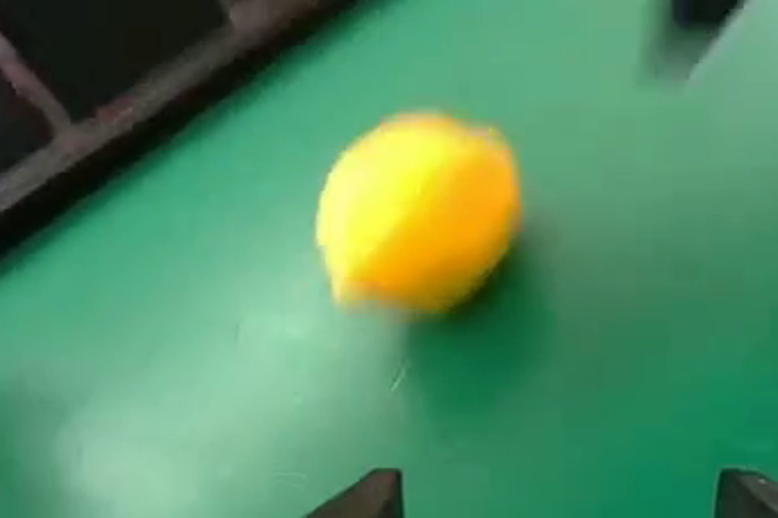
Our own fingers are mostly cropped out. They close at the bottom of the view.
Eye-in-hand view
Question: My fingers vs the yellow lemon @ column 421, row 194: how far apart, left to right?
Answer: 3.0 centimetres to the left

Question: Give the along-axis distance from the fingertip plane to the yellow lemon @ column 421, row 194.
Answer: about 10.2 centimetres

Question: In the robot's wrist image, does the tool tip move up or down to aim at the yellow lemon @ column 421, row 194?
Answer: up

